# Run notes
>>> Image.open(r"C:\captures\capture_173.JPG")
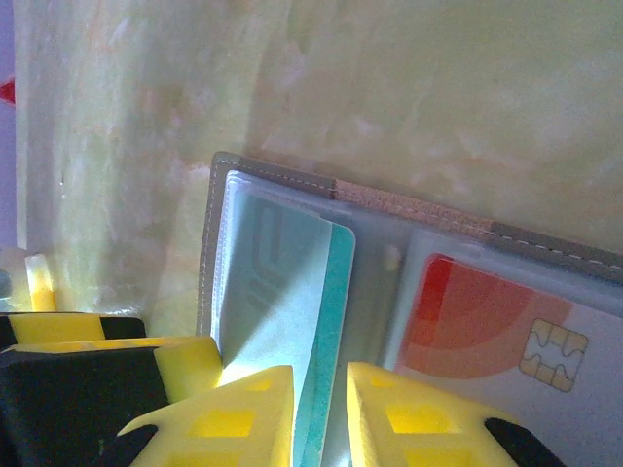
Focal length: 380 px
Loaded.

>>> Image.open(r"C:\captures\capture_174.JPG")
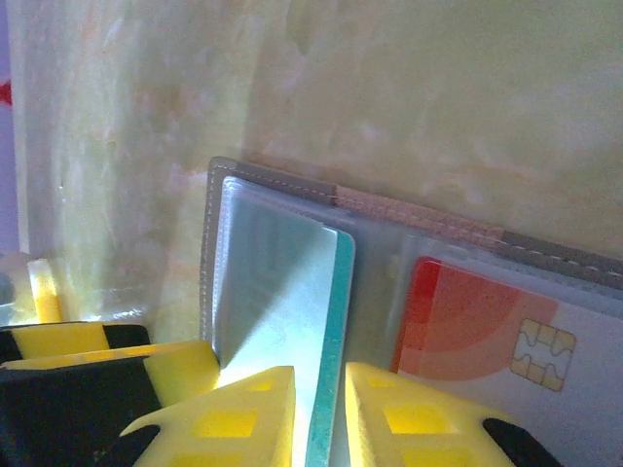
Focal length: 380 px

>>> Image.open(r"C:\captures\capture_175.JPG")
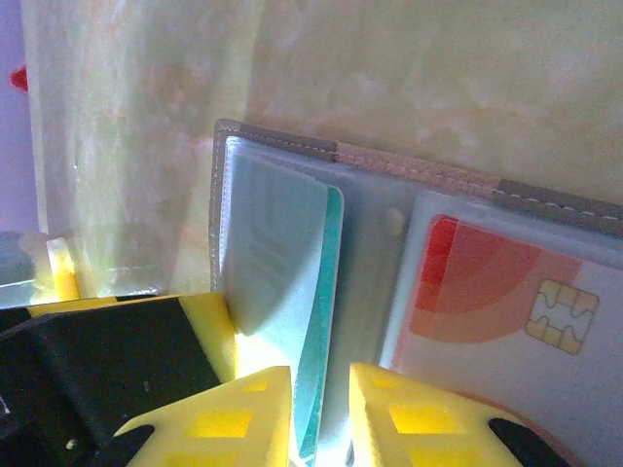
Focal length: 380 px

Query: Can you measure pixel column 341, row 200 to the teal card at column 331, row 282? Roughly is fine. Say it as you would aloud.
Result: two centimetres
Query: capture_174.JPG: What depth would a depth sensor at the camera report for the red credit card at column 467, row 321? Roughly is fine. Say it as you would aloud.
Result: eight centimetres
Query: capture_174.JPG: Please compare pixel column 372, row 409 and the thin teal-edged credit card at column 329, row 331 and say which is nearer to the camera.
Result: pixel column 372, row 409
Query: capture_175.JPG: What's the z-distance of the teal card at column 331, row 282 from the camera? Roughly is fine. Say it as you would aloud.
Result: eleven centimetres
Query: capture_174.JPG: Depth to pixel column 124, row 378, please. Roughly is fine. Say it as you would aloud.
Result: ten centimetres
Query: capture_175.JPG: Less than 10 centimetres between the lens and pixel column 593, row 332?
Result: yes
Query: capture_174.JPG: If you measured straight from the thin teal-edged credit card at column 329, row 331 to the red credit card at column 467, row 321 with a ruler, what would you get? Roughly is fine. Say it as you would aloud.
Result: four centimetres
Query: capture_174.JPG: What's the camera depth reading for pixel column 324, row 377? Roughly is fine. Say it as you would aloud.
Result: eleven centimetres
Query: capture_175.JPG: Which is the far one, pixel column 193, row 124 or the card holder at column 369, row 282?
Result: pixel column 193, row 124
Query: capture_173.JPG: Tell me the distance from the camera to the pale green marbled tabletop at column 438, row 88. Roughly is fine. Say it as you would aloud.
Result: nine centimetres
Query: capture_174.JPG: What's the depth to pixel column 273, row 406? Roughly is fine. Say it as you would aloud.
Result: seven centimetres
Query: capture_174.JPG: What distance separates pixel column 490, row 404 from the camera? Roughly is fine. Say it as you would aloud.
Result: eight centimetres
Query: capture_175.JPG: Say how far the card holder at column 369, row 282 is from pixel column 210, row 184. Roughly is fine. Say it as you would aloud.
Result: nine centimetres
